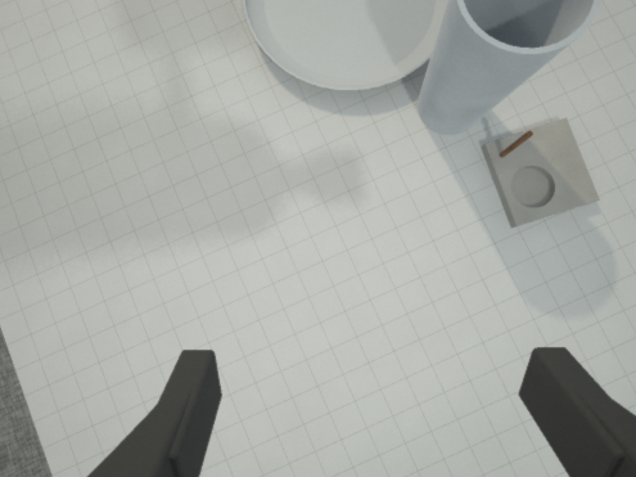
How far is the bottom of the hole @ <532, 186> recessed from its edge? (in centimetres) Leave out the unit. 0.6
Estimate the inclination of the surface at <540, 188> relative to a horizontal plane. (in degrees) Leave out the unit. 0
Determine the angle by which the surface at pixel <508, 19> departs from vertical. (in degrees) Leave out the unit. 5
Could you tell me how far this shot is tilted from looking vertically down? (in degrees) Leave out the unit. 8
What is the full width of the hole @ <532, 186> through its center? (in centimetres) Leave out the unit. 3.2
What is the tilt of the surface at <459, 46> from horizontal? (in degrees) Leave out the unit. 85
